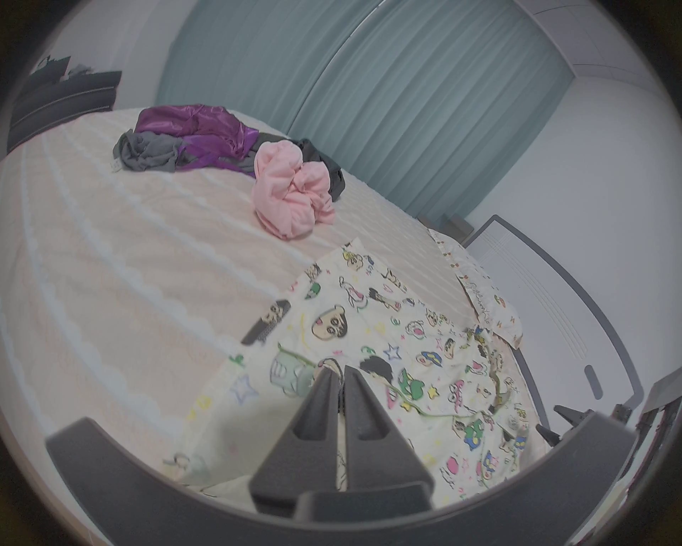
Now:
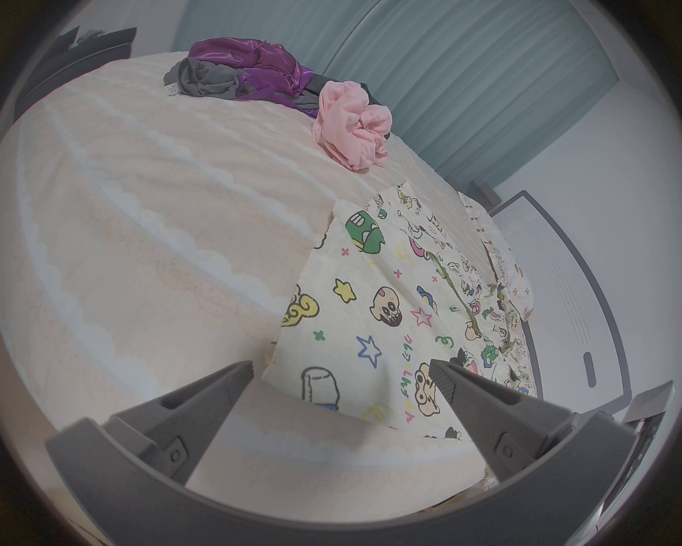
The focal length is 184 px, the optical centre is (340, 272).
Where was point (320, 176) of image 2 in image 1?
[241, 257]
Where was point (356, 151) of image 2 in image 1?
[285, 219]
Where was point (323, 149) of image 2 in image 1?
[256, 220]
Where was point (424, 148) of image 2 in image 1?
[394, 187]
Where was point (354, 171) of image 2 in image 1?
[288, 240]
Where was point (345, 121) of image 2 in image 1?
[269, 189]
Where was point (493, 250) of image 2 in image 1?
[470, 284]
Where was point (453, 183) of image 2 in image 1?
[425, 219]
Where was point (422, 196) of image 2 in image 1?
[381, 246]
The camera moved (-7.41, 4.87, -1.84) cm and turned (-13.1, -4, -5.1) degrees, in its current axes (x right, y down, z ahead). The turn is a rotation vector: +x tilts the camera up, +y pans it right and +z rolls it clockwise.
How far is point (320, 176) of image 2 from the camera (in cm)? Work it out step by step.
In image 1: (241, 257)
Lens distortion: too large to triangulate
Depth ≈ 21.8 cm
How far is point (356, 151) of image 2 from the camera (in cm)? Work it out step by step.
In image 1: (285, 219)
Lens distortion: too large to triangulate
Depth ≈ 24.6 cm
